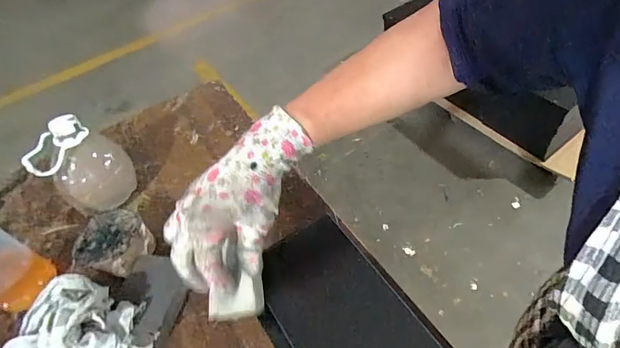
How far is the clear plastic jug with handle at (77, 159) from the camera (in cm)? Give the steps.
Edges: (40, 134), (126, 200)
Actual size ≈ 14.7 cm
Apparent size = √((126 − 40)² + (200 − 134)²) = 108 px
Focal length ≈ 390 px
Depth = focal length × actual size / apparent size = 390 × 14.7 / 108 = 53.1 cm
